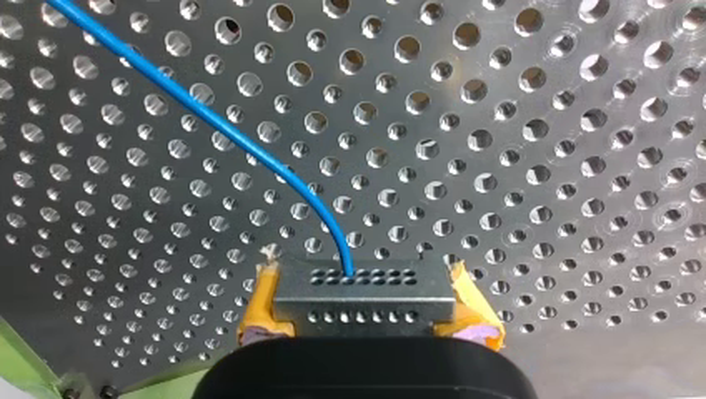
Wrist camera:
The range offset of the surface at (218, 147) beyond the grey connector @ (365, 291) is 3.3 inches.
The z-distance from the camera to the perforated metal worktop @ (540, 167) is 7.9 inches.
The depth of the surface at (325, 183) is 8.4 inches.
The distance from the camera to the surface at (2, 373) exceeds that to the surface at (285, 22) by 6.0 inches.
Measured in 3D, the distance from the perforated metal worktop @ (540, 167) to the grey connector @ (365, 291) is 4.4 inches.
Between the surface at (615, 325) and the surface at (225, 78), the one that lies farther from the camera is the surface at (615, 325).
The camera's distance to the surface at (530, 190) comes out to 8.1 inches.
